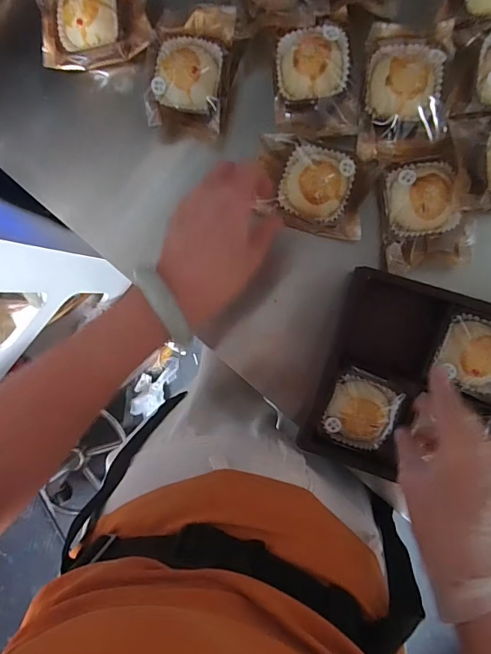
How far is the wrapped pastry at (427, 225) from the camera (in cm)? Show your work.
Opposite edges: (427, 162), (427, 268)
True span ≈ 9.7 cm
Apparent span = 268 - 162 = 106 px
Focal length ≈ 420 px
Depth = focal length · true span / apparent span = 420 · 9.7 / 106 = 38.4 cm
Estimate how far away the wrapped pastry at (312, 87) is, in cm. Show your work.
Opposite edges: (317, 24), (317, 138)
True span ≈ 10.6 cm
Apparent span = 138 - 24 = 114 px
Depth = focal length · true span / apparent span = 420 · 10.6 / 114 = 39.1 cm
